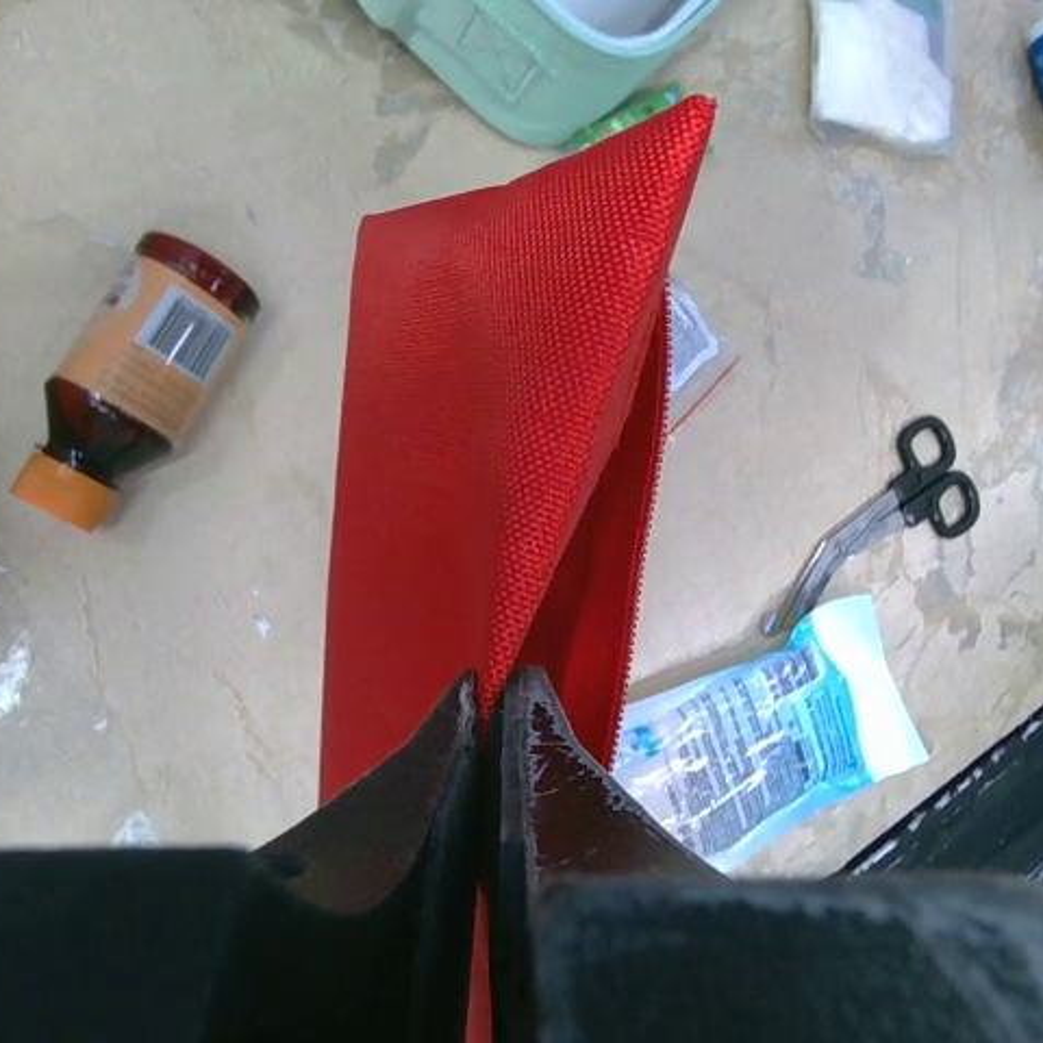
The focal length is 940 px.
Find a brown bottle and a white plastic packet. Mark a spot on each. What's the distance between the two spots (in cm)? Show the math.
Brown bottle: at (129, 390), depth ≈ 29.5 cm
White plastic packet: at (755, 744), depth ≈ 40.1 cm
Gap across the image ≈ 26.0 cm
Depth gap = 40.1 − 29.5 = 10.6 cm
Total distance = √(gap across the image² + depth gap²) = √(26.0² + 10.6²) = 28.1 cm
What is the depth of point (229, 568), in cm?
34.4
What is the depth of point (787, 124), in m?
0.449
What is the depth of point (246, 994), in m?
0.037
